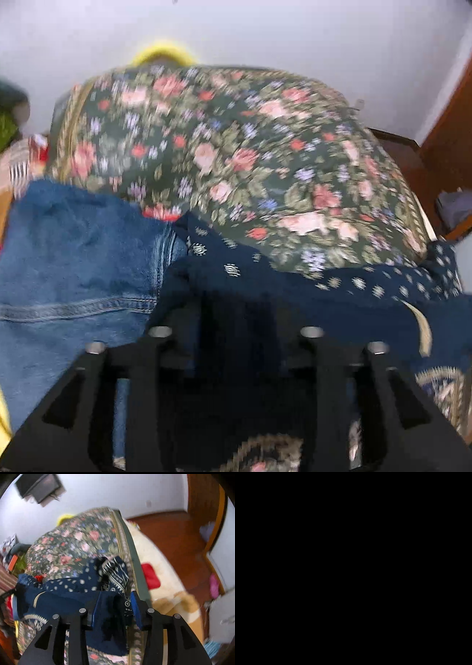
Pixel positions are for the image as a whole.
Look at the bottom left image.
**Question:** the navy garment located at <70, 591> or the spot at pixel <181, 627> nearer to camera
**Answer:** spot at pixel <181, 627>

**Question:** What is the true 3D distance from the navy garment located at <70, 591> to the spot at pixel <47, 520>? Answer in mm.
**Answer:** 1392

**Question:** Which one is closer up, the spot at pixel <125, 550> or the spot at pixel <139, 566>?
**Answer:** spot at pixel <139, 566>

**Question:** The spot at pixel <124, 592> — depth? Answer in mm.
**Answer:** 202

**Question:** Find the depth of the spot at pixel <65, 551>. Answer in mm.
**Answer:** 363

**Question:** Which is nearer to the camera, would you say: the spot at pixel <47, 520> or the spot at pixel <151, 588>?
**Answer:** spot at pixel <151, 588>

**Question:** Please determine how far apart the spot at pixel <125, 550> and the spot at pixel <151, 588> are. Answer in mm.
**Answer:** 165

